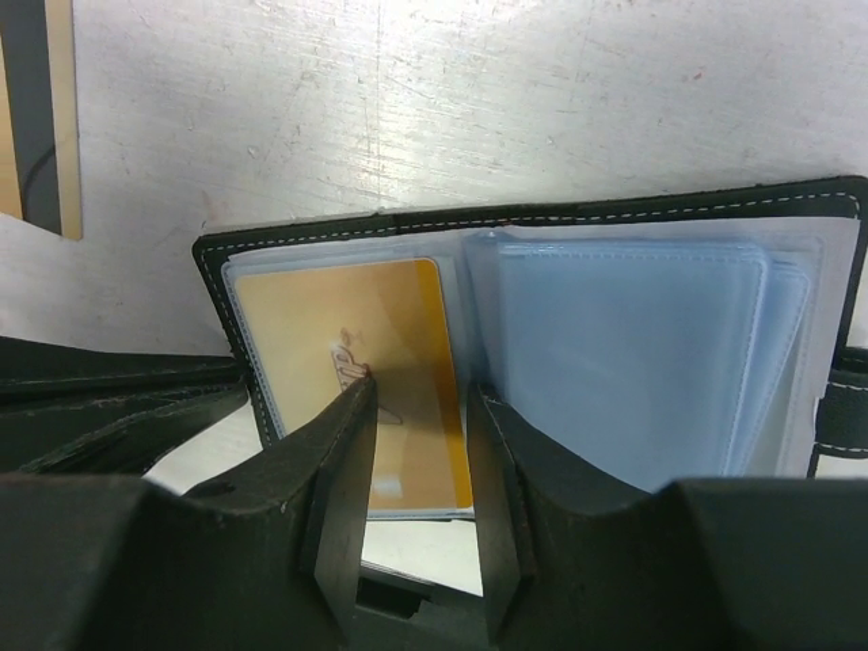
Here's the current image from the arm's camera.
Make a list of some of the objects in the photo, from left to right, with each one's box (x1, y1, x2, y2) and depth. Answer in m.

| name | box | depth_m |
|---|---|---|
| brown and black strip | [0, 0, 81, 239] | 0.147 |
| black wallet | [193, 176, 868, 476] | 0.120 |
| orange card | [233, 259, 472, 511] | 0.147 |

